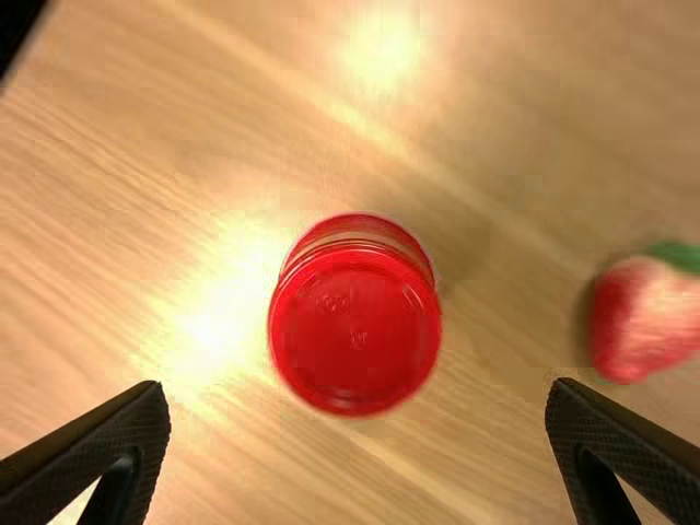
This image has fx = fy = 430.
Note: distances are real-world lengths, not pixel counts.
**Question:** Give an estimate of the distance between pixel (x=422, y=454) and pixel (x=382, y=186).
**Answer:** 0.169 m.

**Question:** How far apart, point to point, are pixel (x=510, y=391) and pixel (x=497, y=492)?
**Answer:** 0.067 m.

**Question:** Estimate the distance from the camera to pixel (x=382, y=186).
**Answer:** 0.255 m.

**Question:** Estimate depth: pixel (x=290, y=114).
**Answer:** 0.252 m.

